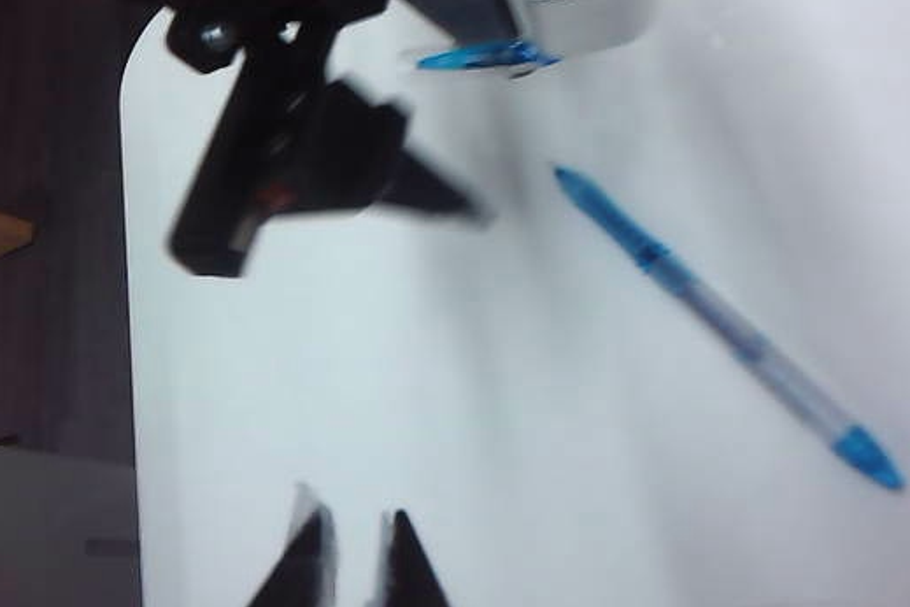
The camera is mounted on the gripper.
Q: What forward advance puts the fingertips level with the pen at pixel [758, 357]? Use a full sentence.
A: Measured along the approach axis, the fingertips are short of the pen at pixel [758, 357] by 12.0 cm.
Q: sideways offset the pen at pixel [758, 357] vs gripper
Use a full sentence.
A: Measured left/right from the fingertips, the pen at pixel [758, 357] sits 10.6 cm right.
